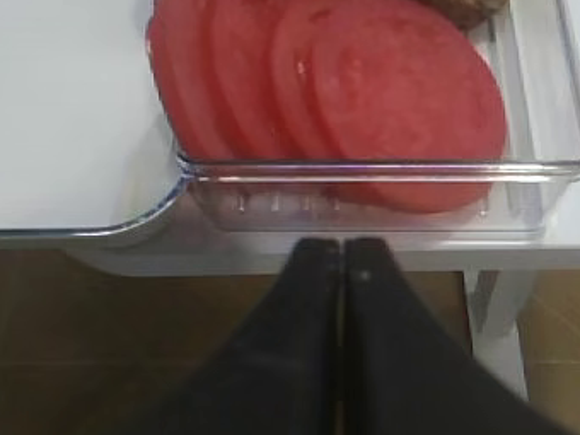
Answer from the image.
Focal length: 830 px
The depth of the point at (74, 116) is 32.9 cm.
Of the pair the point at (63, 16) and the point at (251, 202), the one farther out is the point at (63, 16).
In the real scene, the point at (9, 190) and the point at (413, 145) are separated by 15.0 cm, point to point.
The point at (65, 355) has a depth from the camera of 110.2 cm.
The range from the camera to the point at (9, 190) is 31.7 cm.
In this image, the depth of the point at (130, 236) is roughly 28.7 cm.
